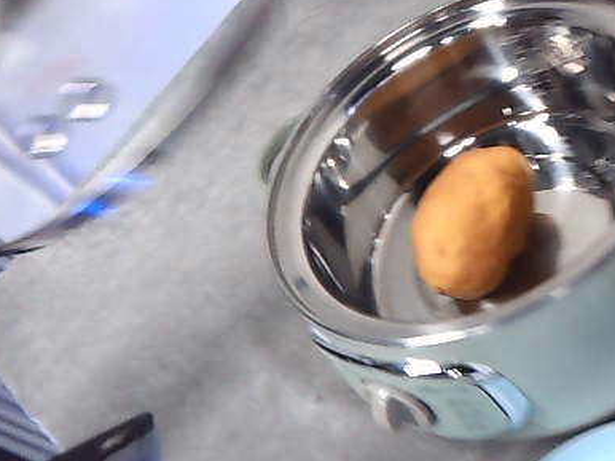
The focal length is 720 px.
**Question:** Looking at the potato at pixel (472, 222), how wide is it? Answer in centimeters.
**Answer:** 6.7 centimeters

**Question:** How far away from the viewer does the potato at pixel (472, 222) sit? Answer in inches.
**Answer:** 15.2 inches

